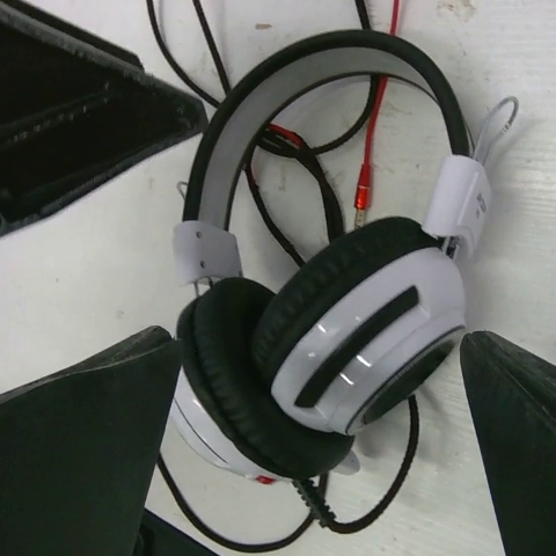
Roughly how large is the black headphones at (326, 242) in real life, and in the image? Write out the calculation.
True span ≈ 20.1 cm
Edge pixels: (281, 477), (367, 31)
Apparent span = √((367 − 281)² + (477 − 31)²) = 454 px
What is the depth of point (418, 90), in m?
0.258
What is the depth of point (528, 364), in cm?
11.1
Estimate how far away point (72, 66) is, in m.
0.153
